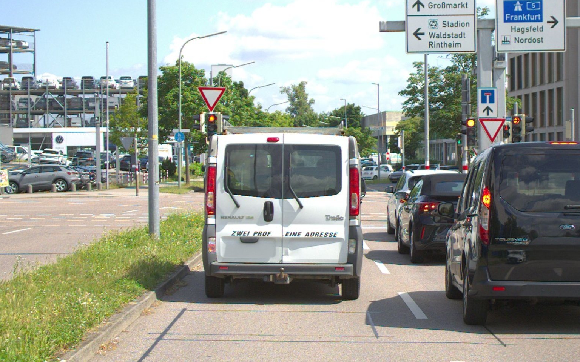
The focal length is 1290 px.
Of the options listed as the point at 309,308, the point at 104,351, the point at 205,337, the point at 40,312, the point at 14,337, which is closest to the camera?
the point at 14,337

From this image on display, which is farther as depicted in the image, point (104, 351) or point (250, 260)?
point (250, 260)

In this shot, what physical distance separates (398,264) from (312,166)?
6.77m

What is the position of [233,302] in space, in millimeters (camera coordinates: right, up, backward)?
(-659, -1404, -15080)

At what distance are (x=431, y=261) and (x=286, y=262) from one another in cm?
720

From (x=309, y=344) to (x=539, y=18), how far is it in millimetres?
28327

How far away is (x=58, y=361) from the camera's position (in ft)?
31.0

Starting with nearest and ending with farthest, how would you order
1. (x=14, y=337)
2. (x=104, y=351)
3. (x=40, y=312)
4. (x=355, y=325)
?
1. (x=14, y=337)
2. (x=104, y=351)
3. (x=40, y=312)
4. (x=355, y=325)

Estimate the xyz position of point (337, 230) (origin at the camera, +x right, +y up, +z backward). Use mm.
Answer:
(543, -568, -14759)

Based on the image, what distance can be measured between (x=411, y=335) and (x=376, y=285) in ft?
17.3

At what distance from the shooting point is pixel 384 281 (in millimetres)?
18141

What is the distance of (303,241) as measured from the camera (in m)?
14.7

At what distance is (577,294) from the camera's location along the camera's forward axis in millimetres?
12065

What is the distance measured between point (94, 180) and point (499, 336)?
66472mm

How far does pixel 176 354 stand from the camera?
10.9 metres

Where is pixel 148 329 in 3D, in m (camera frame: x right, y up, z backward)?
(-1.36, -1.42, -12.48)

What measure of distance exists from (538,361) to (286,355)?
2102 mm

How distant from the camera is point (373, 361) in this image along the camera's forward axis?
34.5 feet

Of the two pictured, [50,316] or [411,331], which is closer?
[50,316]

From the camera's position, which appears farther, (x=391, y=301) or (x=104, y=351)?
(x=391, y=301)

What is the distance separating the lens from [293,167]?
14830 millimetres

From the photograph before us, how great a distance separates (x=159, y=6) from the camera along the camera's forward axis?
22.9m

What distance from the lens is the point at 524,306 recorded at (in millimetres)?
13121
